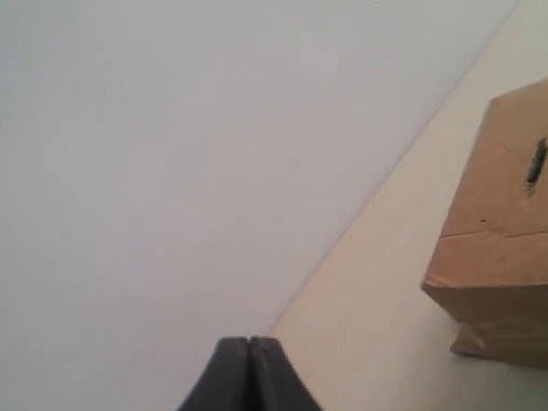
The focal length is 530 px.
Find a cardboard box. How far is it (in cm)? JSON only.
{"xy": [512, 268], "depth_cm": 33.5}
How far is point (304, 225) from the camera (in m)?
0.749
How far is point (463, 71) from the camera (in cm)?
75.5
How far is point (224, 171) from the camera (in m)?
0.694
